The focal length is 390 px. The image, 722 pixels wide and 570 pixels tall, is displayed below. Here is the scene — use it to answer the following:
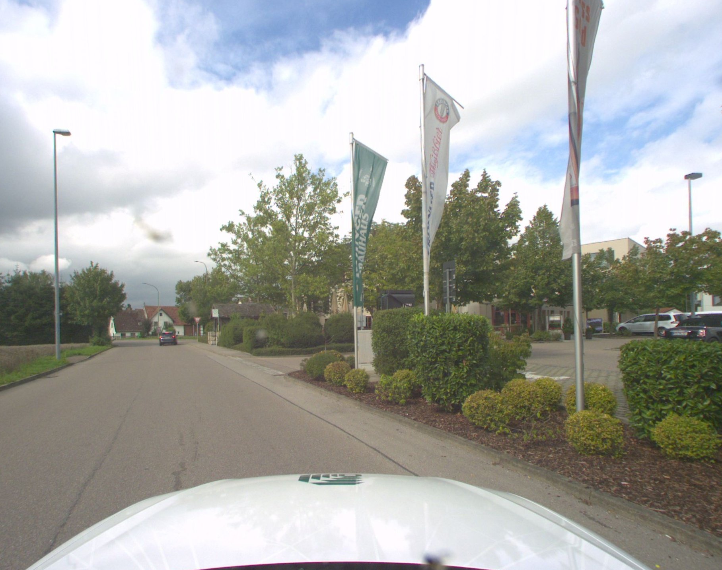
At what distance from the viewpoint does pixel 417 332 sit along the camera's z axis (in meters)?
6.08

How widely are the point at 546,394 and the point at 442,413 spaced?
1.74m

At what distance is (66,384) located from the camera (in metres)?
11.5

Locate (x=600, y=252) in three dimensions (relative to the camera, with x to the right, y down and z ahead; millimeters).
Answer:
(17772, -2220, 31330)

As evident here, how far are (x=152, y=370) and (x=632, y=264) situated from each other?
2180 centimetres

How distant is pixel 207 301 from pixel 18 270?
21113 mm

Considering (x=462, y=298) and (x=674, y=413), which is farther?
(x=462, y=298)

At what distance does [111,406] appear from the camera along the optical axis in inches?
299

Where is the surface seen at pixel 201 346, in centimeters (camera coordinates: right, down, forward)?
(-1533, 571, 3506)

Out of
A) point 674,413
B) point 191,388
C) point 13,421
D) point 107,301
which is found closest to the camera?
point 674,413

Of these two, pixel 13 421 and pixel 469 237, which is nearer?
pixel 13 421

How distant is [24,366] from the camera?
1517cm

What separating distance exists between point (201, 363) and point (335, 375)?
11.4 metres

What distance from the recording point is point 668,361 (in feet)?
14.0

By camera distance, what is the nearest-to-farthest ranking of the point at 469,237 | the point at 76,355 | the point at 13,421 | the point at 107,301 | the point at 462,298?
the point at 13,421 → the point at 469,237 → the point at 462,298 → the point at 76,355 → the point at 107,301

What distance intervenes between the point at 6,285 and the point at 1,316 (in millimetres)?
3753

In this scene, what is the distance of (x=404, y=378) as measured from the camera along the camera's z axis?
779 cm

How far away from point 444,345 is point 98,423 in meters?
6.00

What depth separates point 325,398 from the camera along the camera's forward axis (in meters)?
8.17

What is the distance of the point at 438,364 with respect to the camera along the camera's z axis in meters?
5.86

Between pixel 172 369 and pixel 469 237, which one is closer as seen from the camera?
pixel 469 237

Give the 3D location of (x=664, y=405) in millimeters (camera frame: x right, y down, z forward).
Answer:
(3176, 1277, 4291)

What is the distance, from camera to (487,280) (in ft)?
47.0
